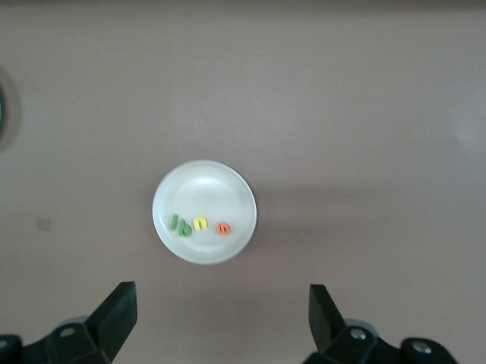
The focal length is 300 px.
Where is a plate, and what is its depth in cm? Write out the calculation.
Position in the image: (205, 205)
Edge pixels: (153, 211), (256, 211)
Size in pixels = 256 - 153 = 103 px
Physical size ≈ 19.9 cm
Depth = focal length × physical size / size in pixels = 300 × 19.9 / 103 = 58.0 cm
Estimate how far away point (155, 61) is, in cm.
55.6
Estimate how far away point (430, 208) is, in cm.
57.0
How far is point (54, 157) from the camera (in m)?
0.582
